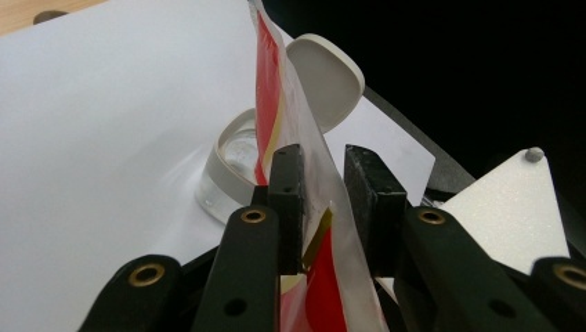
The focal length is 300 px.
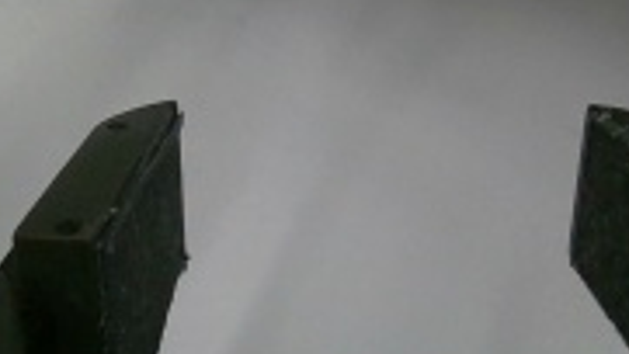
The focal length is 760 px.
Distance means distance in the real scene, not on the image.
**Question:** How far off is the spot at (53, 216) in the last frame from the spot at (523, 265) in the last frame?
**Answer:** around 16.3 centimeters

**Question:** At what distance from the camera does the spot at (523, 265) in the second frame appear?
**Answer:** around 21.4 centimeters

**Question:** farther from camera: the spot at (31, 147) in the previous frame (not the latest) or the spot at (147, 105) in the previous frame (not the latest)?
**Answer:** the spot at (147, 105) in the previous frame (not the latest)

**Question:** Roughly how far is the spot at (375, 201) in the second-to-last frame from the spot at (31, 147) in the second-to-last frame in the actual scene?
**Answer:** around 32.6 centimeters

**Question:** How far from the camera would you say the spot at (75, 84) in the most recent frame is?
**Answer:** around 20.5 centimeters

